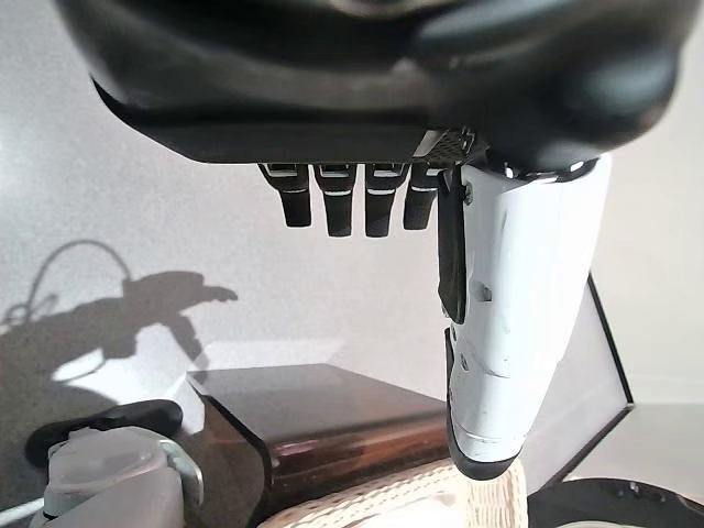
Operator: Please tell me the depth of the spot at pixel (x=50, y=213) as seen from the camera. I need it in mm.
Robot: 532 millimetres.
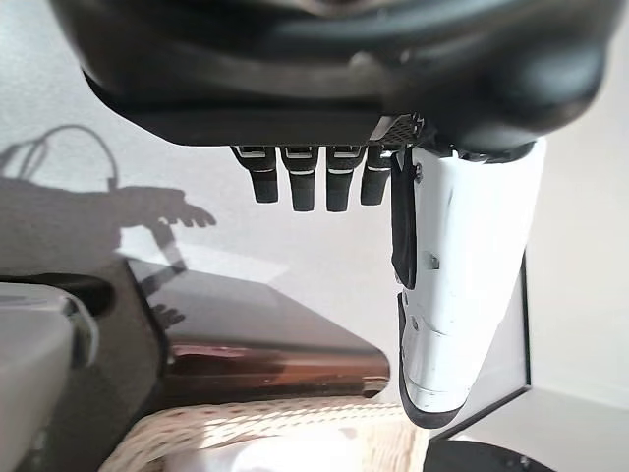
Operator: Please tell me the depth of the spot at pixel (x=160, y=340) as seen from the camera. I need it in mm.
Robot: 255 millimetres.
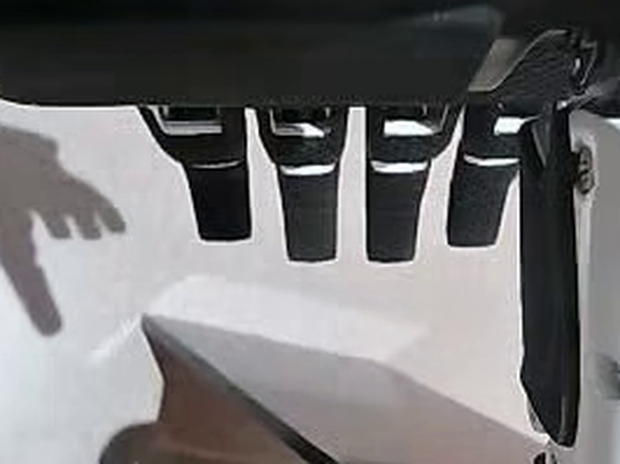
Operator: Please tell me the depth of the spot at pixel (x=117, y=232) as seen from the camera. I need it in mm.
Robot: 633 millimetres.
